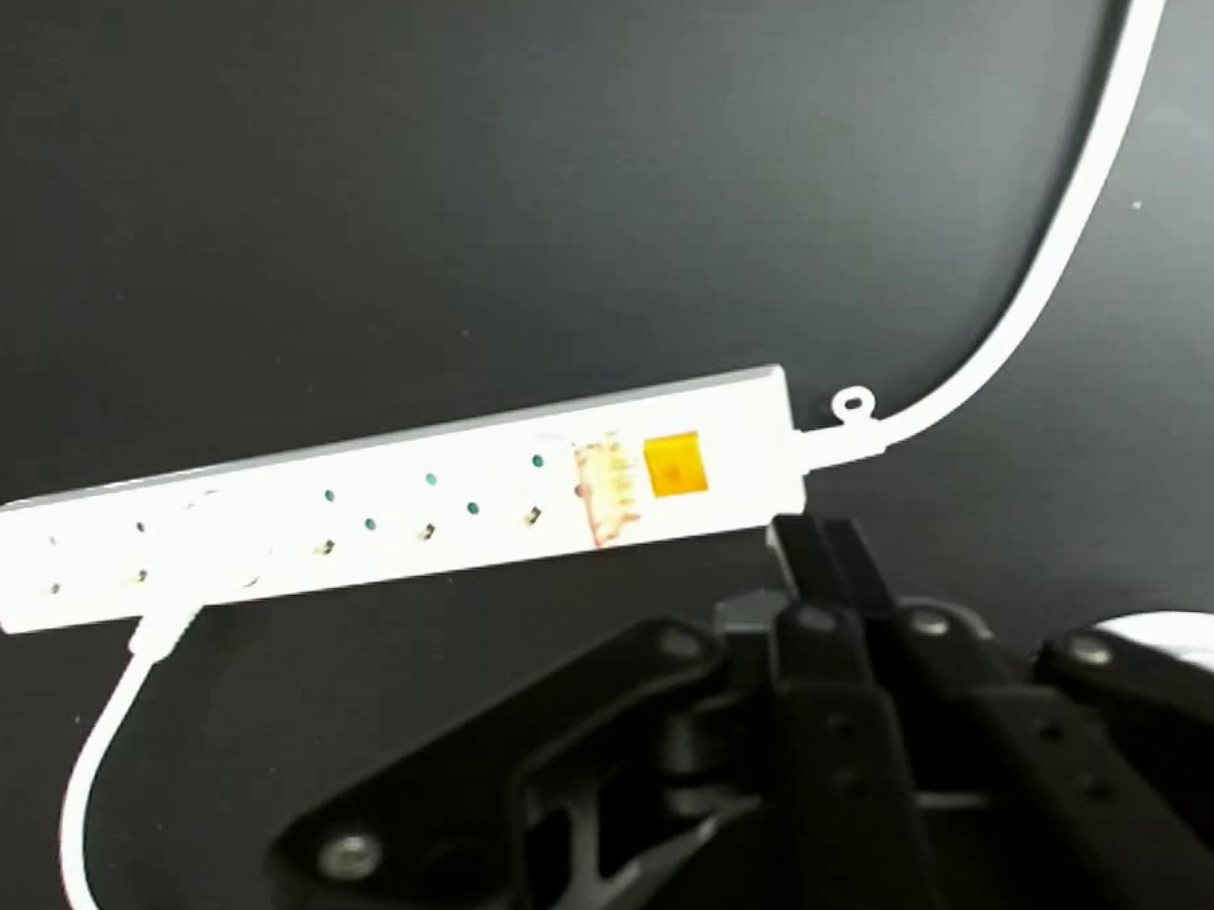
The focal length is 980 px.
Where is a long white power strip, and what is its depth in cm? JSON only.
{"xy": [645, 464], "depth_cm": 34.0}
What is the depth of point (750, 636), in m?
0.134
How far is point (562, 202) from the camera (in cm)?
35.4
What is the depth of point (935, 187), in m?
0.331
